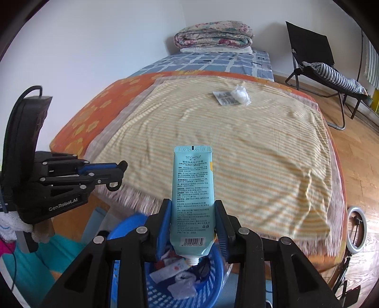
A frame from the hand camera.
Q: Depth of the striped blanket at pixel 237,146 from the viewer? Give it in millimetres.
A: It's about 274 millimetres away.
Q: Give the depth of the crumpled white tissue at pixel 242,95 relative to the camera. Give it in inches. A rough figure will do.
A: Estimated at 13 inches.
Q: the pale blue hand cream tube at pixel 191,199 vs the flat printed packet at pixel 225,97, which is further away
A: That would be the flat printed packet.
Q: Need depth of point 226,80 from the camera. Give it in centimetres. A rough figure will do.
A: Maybe 45 centimetres.
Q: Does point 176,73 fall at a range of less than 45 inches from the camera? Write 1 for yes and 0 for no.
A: 1
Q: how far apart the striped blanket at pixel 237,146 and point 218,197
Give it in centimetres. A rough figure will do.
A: My estimate is 11 centimetres.
